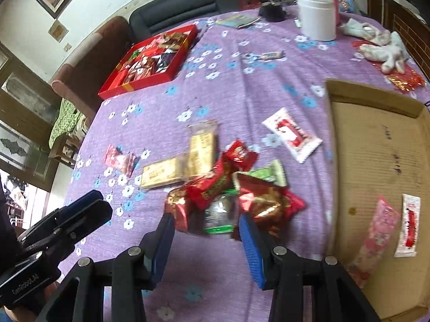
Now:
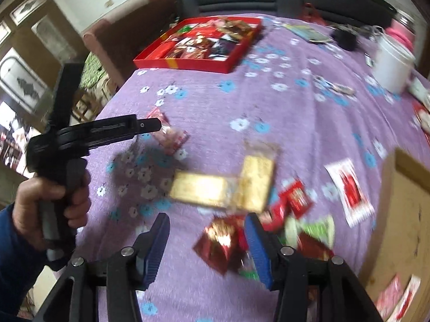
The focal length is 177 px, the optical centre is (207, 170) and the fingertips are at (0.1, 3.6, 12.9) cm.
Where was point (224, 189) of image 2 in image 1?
[177, 166]
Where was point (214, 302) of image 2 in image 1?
[194, 266]
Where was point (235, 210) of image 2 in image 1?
[188, 179]
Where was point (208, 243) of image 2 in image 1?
[169, 209]
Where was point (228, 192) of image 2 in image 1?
[180, 167]
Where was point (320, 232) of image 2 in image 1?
[267, 175]
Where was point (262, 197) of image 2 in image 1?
[208, 162]
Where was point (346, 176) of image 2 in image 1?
[282, 122]
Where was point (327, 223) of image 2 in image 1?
[274, 166]
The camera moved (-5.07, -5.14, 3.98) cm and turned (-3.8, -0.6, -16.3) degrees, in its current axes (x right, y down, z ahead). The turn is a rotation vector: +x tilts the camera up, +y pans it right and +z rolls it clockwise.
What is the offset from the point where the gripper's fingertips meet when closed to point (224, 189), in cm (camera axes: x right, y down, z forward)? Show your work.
Match in image 1: (177, 166)
Lens distortion: small
With the camera's turn undone = (177, 166) rotated by (3.8, 0.6, 16.3) degrees = (183, 146)
Shift in y = 146 - 189 = -43 px
Pixels from centre = 146 - 170 = -24 px
Depth = (focal length * move down - pixels from centre * move ahead) / shift = (177 * (-5.14) - (-24) * 3.98) / (-43) = (-909.78 - (-95.52)) / (-43) = -814.26 / (-43) = 18.9 cm
Right of the camera = (x - centre x) * depth / focal length = (224 - 207) * 18.9 / 177 = 1.8 cm
Down from the camera = (y - centre y) * depth / focal length = (189 - 170) * 18.9 / 177 = 2.0 cm
Offset = (right, down, depth) - fingertips = (1.8, 2.0, 18.9) - (0.1, 3.6, 12.9) = (1.7, -1.6, 6.0) cm
If I closed now, would that point be between the fingertips? no
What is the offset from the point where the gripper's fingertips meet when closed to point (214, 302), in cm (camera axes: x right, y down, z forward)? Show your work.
Match in image 1: (194, 266)
Lens distortion: too large to triangulate
Depth ~ 15.5 cm
Right of the camera ~ 0.8 cm
Down from the camera ~ 14.5 cm
Offset = (right, down, depth) - fingertips = (0.8, 14.5, 15.5) - (0.1, 3.6, 12.9) = (0.7, 10.9, 2.6) cm
If I closed now, would that point be between the fingertips? no
